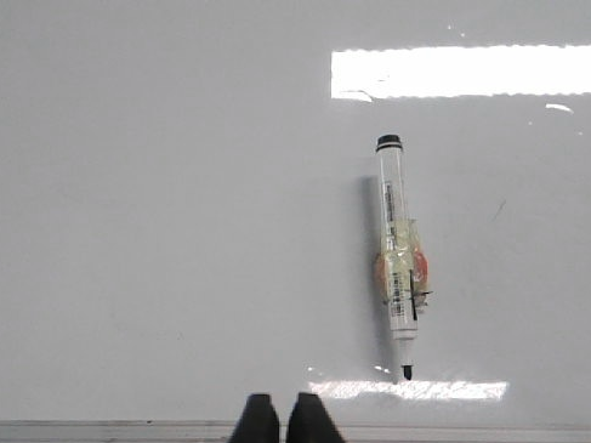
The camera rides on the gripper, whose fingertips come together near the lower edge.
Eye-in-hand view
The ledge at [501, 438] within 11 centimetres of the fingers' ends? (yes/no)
no
